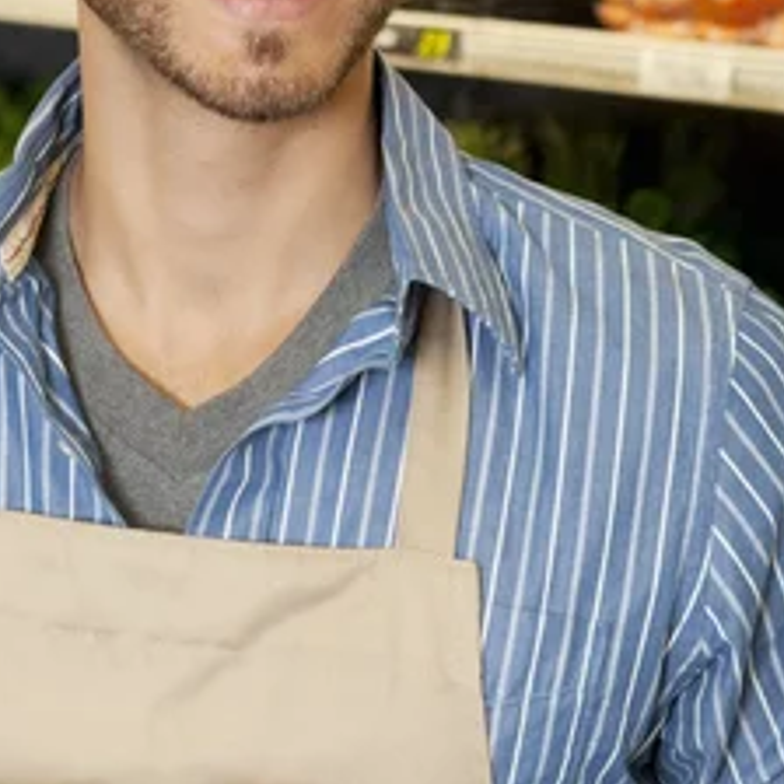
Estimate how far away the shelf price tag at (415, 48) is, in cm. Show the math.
Endpoints: (379, 46), (461, 48)
Real span ≈ 9.5 cm
Apparent span = √((461 - 379)² + (48 - 46)²) = 82 px
Focal length ≈ 2790 px
Distance = focal length · real span / apparent span = 2790 · 9.5 / 82 = 323.2 cm
